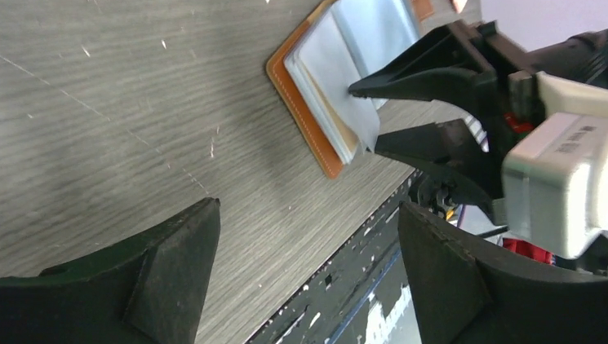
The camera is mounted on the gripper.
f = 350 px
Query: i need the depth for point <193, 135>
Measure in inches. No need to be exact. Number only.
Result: 7
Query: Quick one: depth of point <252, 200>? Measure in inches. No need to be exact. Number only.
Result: 8
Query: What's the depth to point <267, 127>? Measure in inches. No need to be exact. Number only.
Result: 9
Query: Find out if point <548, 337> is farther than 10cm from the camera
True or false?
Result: false
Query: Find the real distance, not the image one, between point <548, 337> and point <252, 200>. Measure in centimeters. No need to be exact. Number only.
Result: 17
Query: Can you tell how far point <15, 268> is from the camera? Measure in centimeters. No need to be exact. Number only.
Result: 13
